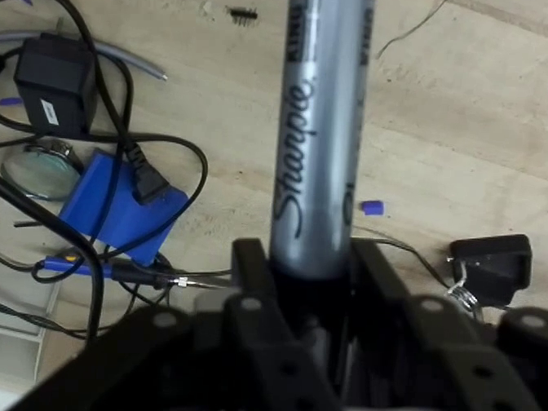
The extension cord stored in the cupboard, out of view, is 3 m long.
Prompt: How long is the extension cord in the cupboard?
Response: It is 3 m long.

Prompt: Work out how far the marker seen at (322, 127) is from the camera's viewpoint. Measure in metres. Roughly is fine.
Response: 0.15 metres

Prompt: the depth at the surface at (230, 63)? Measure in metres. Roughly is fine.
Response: 0.37 metres

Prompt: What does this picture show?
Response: A black gripper is holding a silver Sharpie above a pale, wood-like surface with black cables, a black adapter and a few blue items on it.

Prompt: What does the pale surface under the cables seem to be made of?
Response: It seems to be made of wood.

